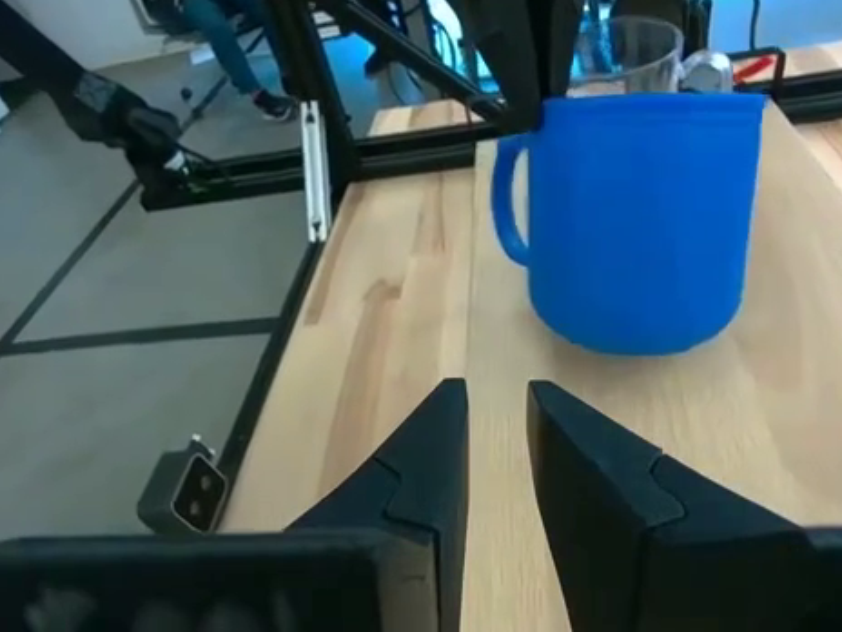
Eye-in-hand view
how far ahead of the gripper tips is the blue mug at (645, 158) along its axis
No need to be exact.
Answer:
Roughly 4 inches
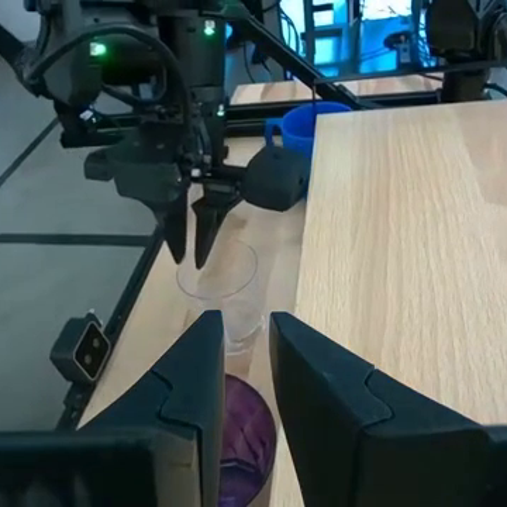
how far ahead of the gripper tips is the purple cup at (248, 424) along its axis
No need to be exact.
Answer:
Roughly 5 inches
